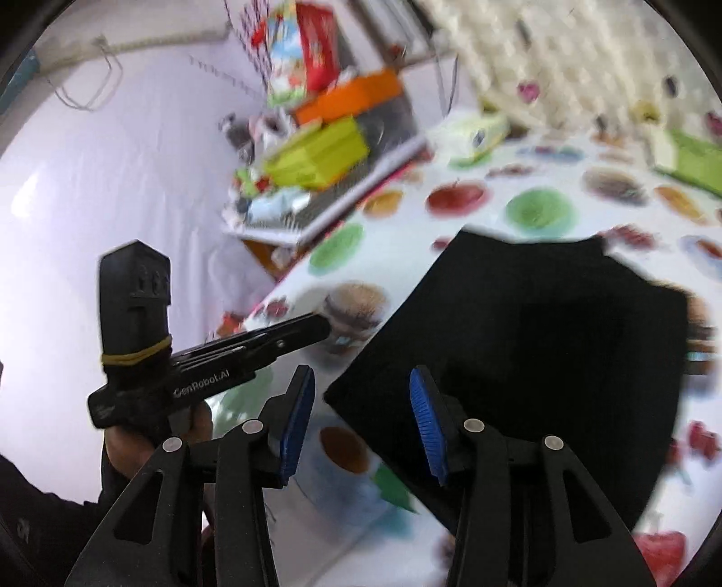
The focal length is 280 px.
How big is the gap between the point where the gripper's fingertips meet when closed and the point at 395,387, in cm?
6.4

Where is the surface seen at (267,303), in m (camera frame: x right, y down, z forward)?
(-0.124, 0.001, 0.366)

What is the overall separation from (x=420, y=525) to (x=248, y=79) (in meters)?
1.162

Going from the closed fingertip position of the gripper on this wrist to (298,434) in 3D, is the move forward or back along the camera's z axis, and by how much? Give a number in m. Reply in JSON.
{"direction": "back", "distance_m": 0.046}

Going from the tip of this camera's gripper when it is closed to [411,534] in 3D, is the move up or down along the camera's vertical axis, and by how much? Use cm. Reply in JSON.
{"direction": "down", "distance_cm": 9.6}

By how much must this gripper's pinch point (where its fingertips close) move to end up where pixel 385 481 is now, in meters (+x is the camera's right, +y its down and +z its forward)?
(0.016, 0.075, 0.020)

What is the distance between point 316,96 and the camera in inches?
21.33

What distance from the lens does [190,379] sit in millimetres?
117

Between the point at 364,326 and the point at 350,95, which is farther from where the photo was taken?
the point at 350,95

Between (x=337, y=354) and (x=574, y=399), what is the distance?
192mm

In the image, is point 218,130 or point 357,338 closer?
point 357,338

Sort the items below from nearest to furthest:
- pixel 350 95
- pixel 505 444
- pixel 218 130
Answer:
pixel 505 444 → pixel 350 95 → pixel 218 130

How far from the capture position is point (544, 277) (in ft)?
0.584

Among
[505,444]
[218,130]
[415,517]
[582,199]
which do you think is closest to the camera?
[505,444]

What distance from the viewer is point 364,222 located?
388 mm

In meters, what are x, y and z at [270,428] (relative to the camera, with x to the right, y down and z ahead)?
(-0.028, 0.039, 0.077)

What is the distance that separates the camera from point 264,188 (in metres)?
0.695

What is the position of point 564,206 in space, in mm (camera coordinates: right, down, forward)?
(223, -105, 227)

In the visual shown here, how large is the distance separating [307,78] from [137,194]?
799 mm

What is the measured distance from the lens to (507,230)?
246 mm

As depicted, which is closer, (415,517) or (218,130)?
(415,517)

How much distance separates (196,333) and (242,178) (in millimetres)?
712

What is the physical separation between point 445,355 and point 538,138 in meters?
0.461

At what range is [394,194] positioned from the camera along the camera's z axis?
0.416 m

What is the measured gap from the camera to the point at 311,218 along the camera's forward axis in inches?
19.87

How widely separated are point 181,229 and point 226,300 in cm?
36.4

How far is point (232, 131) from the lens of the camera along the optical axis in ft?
2.847
